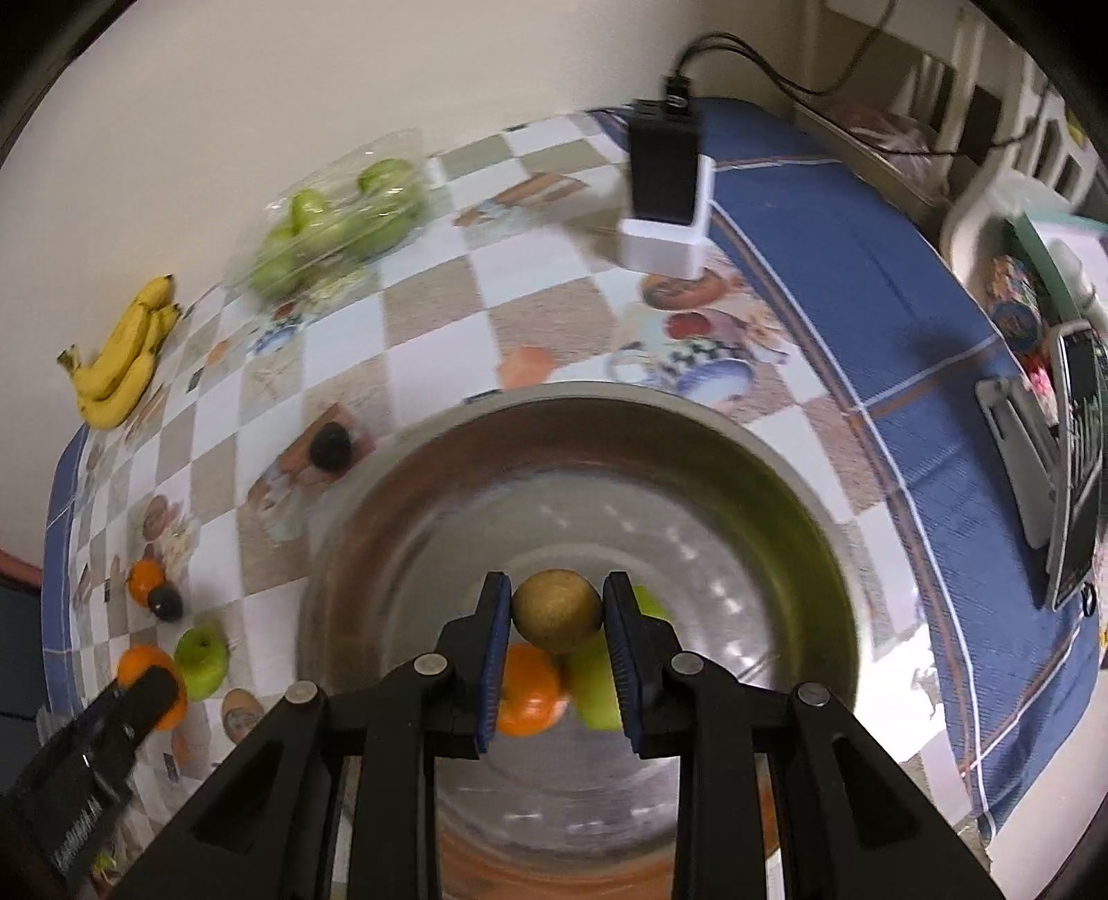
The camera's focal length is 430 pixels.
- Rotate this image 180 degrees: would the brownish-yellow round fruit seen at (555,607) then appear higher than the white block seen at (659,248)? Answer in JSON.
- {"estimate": "yes"}
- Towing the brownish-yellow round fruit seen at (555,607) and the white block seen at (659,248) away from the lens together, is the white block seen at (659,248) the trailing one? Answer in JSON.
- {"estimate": "no"}
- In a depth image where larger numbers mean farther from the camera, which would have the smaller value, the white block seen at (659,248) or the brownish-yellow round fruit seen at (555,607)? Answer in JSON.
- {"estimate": "the brownish-yellow round fruit"}
